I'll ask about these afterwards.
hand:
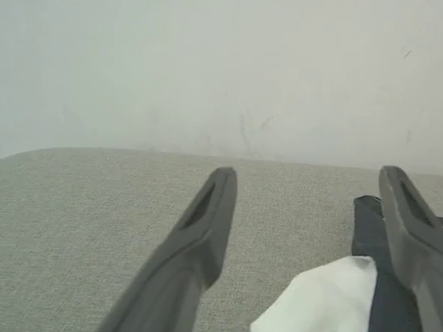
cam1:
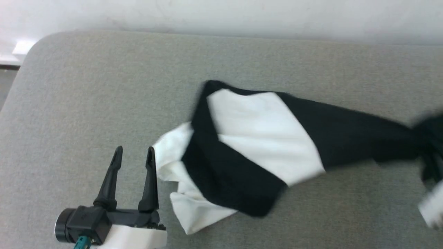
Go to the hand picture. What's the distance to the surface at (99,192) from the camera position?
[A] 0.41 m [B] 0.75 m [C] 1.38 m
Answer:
[A] 0.41 m
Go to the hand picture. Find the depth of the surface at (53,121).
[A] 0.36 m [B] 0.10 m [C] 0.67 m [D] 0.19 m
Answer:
[C] 0.67 m
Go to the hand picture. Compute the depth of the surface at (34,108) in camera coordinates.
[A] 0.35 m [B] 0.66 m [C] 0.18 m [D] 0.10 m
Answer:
[B] 0.66 m
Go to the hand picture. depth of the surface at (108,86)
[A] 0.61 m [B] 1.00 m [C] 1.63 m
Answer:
[A] 0.61 m
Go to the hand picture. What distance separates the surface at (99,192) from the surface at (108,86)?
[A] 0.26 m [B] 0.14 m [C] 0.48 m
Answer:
[A] 0.26 m
